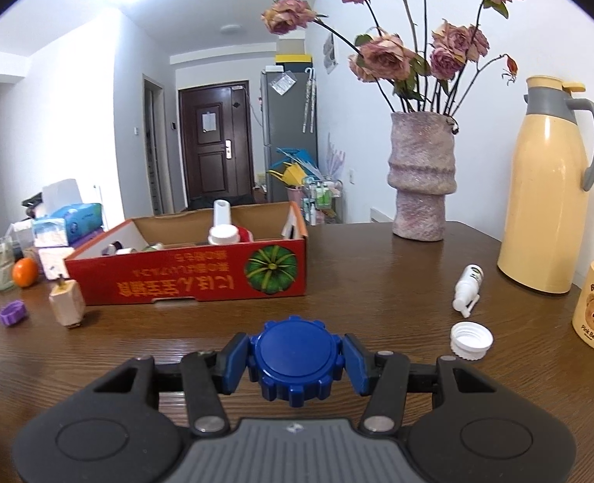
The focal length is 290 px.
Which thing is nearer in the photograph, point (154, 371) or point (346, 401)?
point (154, 371)

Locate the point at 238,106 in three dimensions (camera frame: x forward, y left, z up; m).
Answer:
(4.268, 0.936, 2.216)

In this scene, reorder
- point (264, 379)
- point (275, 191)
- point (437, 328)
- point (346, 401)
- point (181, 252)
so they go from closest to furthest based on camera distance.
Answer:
point (264, 379)
point (346, 401)
point (437, 328)
point (181, 252)
point (275, 191)

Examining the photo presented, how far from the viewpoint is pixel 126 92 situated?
2376 millimetres

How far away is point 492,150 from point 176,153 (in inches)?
176.69

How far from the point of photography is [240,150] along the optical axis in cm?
449.4

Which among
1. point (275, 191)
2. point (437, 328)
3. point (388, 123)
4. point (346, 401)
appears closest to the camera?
point (346, 401)

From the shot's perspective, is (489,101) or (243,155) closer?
(489,101)

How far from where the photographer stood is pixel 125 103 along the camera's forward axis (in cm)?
240.1

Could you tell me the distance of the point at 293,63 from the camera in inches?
107.53

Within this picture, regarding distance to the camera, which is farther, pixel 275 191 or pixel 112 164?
pixel 275 191

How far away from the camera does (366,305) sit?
1.014ft

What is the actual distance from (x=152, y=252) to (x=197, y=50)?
471.0 centimetres

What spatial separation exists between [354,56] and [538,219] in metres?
0.44

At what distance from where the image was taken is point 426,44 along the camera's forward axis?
1.161 feet

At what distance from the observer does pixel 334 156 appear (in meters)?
2.28

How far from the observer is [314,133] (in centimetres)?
291.3

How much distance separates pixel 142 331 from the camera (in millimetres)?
269

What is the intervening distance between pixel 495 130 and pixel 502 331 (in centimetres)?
57.0

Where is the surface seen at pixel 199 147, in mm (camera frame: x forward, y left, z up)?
(4376, 1583, 1570)

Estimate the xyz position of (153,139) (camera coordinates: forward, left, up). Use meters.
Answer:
(3.404, 1.931, 1.433)

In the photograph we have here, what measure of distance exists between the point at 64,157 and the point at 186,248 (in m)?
3.04

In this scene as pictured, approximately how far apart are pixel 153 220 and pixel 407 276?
0.46 meters
